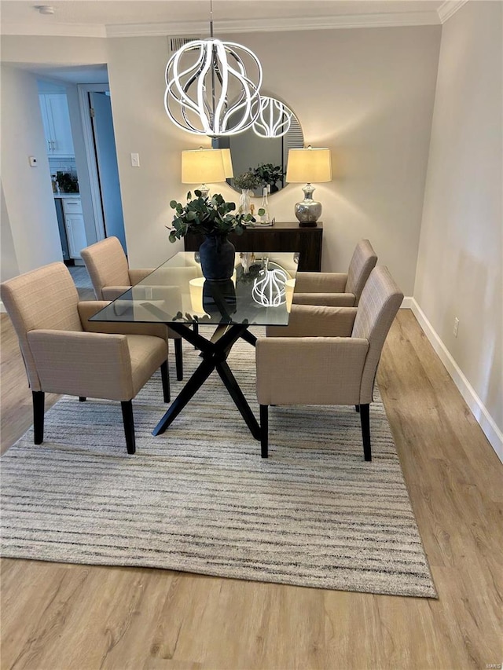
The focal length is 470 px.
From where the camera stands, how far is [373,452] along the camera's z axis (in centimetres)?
231

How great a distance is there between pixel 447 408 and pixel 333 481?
0.98 meters

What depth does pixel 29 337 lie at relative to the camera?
2164 mm

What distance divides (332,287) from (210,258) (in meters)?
0.92

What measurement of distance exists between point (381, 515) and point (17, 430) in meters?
1.92

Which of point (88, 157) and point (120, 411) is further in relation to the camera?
point (88, 157)

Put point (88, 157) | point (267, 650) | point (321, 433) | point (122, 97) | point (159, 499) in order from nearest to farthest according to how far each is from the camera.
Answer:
1. point (267, 650)
2. point (159, 499)
3. point (321, 433)
4. point (122, 97)
5. point (88, 157)

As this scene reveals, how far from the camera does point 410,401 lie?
277 centimetres

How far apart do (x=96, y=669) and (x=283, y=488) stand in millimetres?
970

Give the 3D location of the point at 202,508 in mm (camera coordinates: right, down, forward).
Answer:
(-206, 727, 1959)

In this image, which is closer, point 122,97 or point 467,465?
point 467,465

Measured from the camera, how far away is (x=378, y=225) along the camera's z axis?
4.16 metres

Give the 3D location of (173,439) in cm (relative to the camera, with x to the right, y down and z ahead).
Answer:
(-40, 54, 242)

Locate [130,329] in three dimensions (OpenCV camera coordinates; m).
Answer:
(-0.69, -0.03, 2.66)

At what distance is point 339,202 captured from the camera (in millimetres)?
4121

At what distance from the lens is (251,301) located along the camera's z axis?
2361 millimetres

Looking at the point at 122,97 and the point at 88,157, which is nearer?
the point at 122,97

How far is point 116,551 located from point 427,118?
383 centimetres

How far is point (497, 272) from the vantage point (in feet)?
7.92

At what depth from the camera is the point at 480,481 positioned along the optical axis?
2105 millimetres

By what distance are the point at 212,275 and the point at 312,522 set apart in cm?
141

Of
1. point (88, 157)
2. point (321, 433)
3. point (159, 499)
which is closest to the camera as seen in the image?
point (159, 499)

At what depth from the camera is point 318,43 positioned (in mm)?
3730
